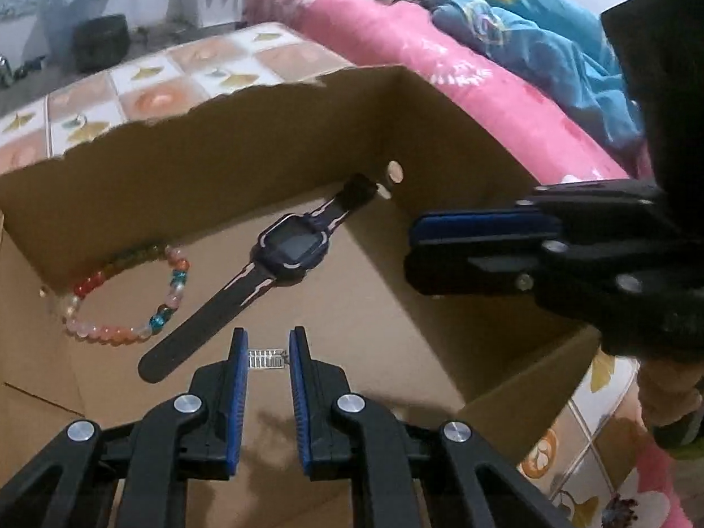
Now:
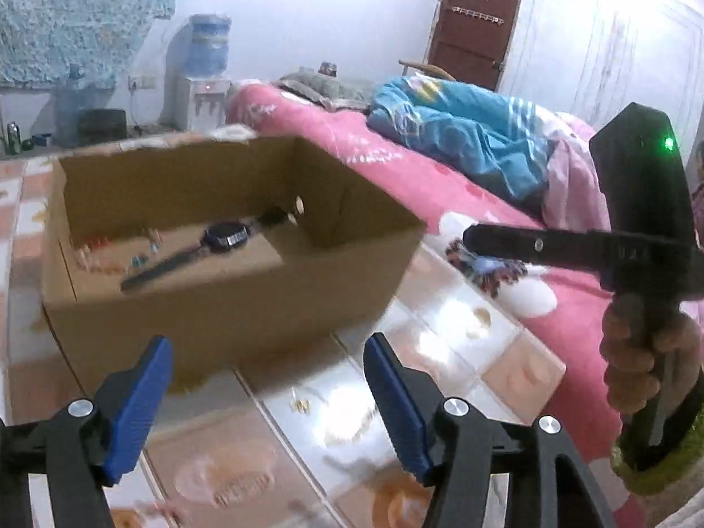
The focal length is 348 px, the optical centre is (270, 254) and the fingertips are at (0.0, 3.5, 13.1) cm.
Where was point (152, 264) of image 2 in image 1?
[181, 320]
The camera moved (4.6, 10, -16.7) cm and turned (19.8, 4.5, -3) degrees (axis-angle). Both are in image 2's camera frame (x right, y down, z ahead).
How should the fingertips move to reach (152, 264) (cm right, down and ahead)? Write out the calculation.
In image 1: (181, 320)
Lens distortion: small
Without the rotation = (181, 320) rotated by (-19.8, -4.5, 3) degrees = (129, 456)
Shift in y = 456 - 264 = 192 px
Pixels from centre = 456 - 254 = 202 px
Depth = (focal length * move down - pixels from centre * move ahead) / shift = (348 * 10 - 202 * (-16.7)) / 192 = (3480 - (-3373.4)) / 192 = 6853.4 / 192 = 35.7 cm
Right of the camera ≈ -12.5 cm
Down from the camera ≈ 1.2 cm
From the fingertips = (right, down, depth) - fingertips = (-12.5, 1.2, 35.7) - (0.0, 3.5, 13.1) = (-12.5, -2.3, 22.6) cm
Between the fingers? no
